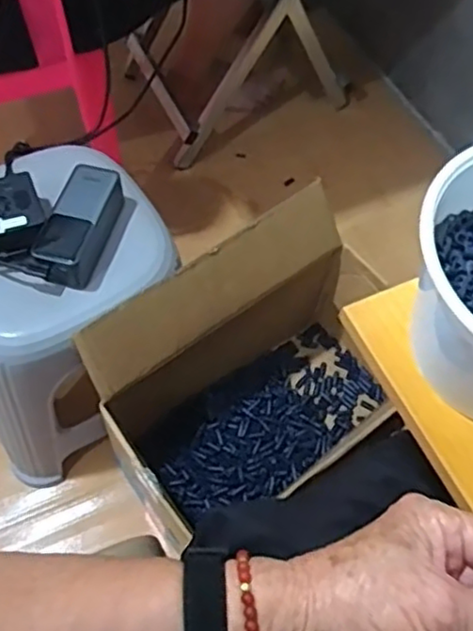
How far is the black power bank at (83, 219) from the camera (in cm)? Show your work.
Edges: (104, 168), (53, 283)
True size ≈ 13.6 cm
Apparent size = sqrt((104 - 53)^2 + (283 - 168)^2) = 126 px
Focal length ≈ 660 px
Distance from the camera = focal length * true size / apparent size = 660 * 13.6 / 126 = 71.2 cm
